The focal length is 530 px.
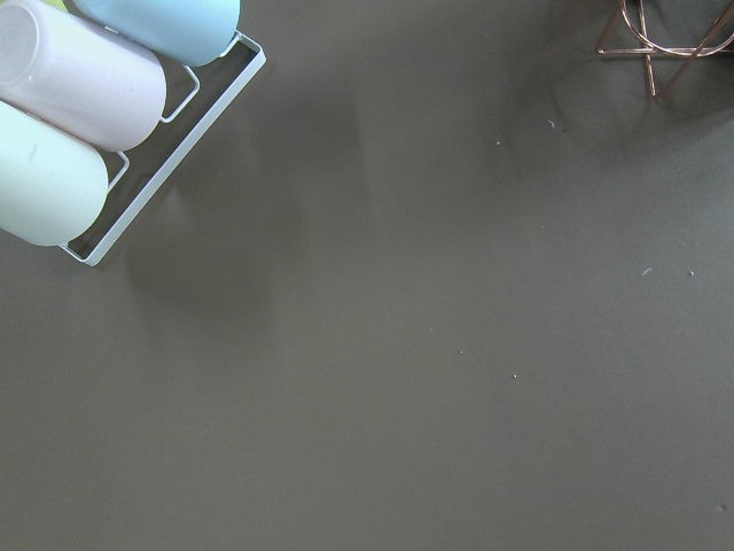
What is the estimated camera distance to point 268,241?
422 millimetres

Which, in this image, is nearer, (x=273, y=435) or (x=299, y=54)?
(x=273, y=435)

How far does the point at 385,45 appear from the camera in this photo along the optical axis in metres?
0.453

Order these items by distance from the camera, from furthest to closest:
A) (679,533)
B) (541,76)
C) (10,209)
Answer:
(541,76), (679,533), (10,209)

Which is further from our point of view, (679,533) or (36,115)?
(679,533)

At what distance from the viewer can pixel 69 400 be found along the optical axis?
0.404 m

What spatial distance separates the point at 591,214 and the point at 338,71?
0.775ft

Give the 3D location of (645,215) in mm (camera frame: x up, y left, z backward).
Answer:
(49, -213, -409)

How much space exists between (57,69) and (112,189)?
153 mm

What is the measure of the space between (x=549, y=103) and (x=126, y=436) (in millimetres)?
418

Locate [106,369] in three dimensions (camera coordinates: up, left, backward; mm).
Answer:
(-69, 200, -407)

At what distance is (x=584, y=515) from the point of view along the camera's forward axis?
14.40 inches

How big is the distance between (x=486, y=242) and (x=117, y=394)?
303 millimetres

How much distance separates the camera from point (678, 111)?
0.425 m

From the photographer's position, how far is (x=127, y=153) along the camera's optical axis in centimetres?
44.4

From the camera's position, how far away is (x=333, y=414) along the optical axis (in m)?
0.390

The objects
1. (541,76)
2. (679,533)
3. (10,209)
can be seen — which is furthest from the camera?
(541,76)

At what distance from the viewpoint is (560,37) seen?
0.445 m

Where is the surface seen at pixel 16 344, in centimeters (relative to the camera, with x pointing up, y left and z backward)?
(-5.2, 27.4, -41.5)

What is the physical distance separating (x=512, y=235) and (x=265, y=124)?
22.1cm

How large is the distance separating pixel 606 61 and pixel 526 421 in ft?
0.979

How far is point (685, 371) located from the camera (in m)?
0.382

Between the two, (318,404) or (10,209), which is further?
(318,404)
